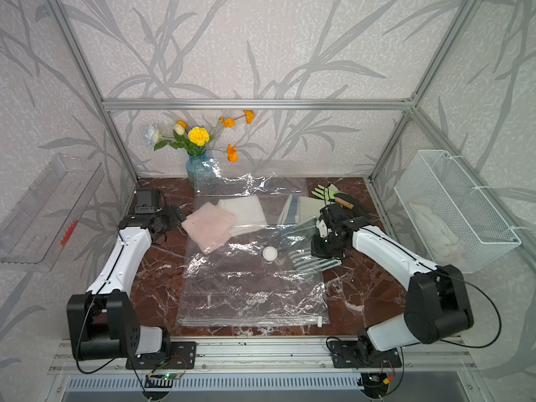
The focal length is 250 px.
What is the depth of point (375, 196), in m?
1.199
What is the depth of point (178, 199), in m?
1.155
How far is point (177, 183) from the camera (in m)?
1.217
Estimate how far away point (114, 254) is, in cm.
50.7
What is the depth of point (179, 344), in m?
0.763
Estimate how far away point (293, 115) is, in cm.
102.9
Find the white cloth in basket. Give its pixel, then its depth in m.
(444, 245), 0.751 m
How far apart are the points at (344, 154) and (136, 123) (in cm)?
94.6
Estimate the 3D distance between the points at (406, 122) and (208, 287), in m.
1.005
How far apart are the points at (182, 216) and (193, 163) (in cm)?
35.6
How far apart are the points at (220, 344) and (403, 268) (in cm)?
57.9
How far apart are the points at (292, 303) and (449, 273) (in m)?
0.497
